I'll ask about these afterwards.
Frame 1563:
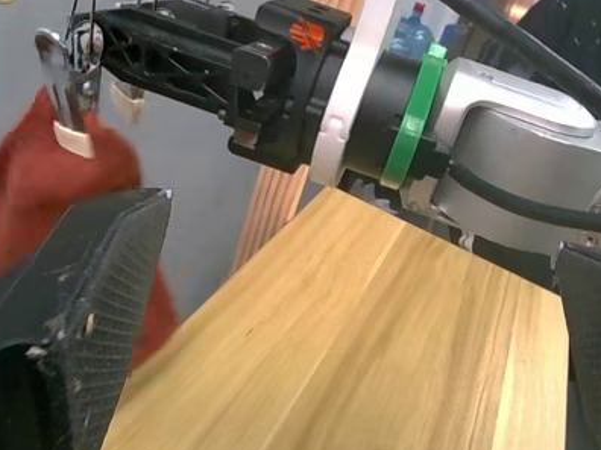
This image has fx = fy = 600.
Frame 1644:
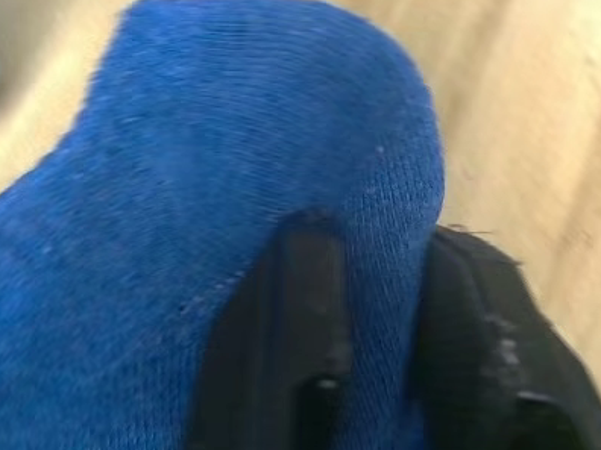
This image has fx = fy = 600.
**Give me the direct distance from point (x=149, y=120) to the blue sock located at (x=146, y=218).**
1.7 cm

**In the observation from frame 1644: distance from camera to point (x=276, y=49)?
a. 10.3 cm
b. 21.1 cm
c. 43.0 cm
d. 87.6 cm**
a.

